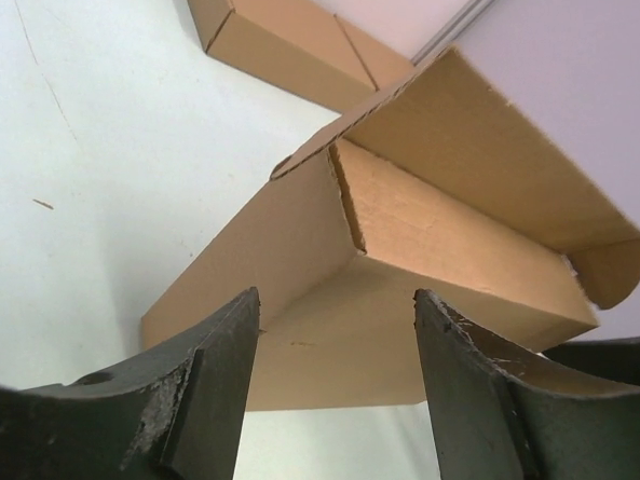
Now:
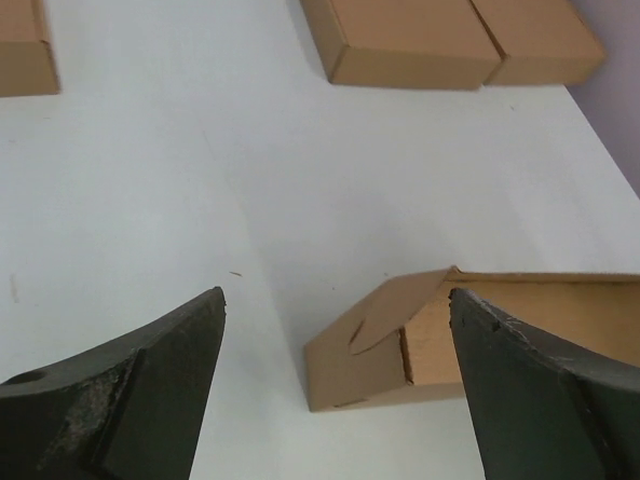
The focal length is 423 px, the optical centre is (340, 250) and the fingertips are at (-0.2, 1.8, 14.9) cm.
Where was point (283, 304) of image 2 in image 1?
[113, 258]
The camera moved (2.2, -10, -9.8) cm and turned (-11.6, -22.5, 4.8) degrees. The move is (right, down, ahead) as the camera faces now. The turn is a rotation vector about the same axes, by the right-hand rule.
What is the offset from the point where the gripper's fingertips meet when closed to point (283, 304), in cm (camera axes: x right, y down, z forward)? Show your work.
Same point in image 1: (113, 258)
Lens distortion: small
Without the rotation = (113, 258) rotated by (11.6, 22.5, -4.8) degrees = (294, 185)
Shift in y = 185 − 304 = -119 px
Pixels from centre = 185 − 250 = -65 px
Depth = (focal length × move down − pixels from centre × move ahead) ÷ shift = (423 × (-10) − (-65) × (-9.8)) ÷ (-119) = (-4230 − 637) ÷ (-119) = -4867 ÷ (-119) = 40.9 cm
Right of the camera = (x − centre x) × depth ÷ focal length = (283 − 340) × 40.9 ÷ 423 = -5.5 cm
Down from the camera = (y − centre y) × depth ÷ focal length = (304 − 250) × 40.9 ÷ 423 = 5.2 cm
Offset = (right, down, depth) − fingertips = (-5.5, 5.2, 40.9) − (-0.2, 1.8, 14.9) = (-5.3, 3.4, 26.0) cm
Is that point where the fingertips would close? no
